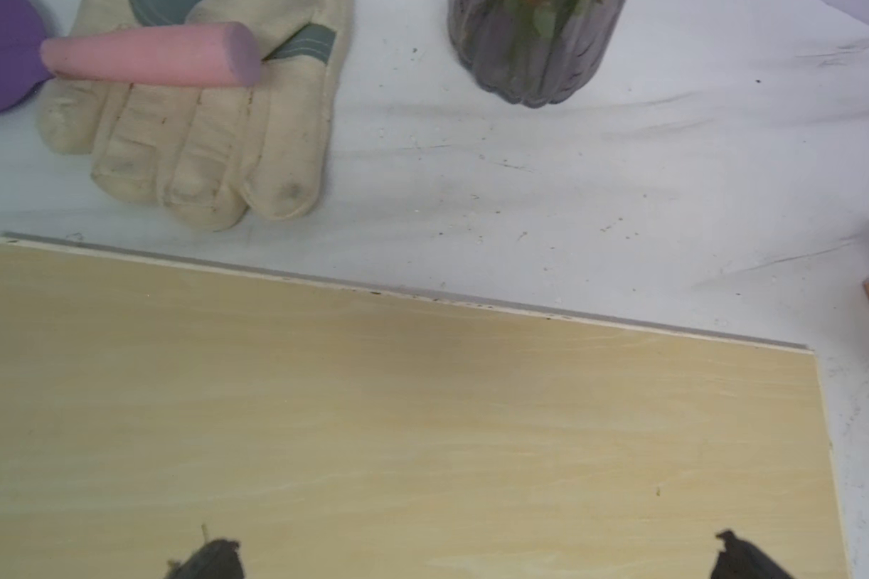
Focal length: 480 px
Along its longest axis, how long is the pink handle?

10.1 centimeters.

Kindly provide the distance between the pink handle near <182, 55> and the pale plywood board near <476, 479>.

23.9 centimeters.

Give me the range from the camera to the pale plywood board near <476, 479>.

24.2 centimeters.

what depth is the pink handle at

22.9 centimeters.

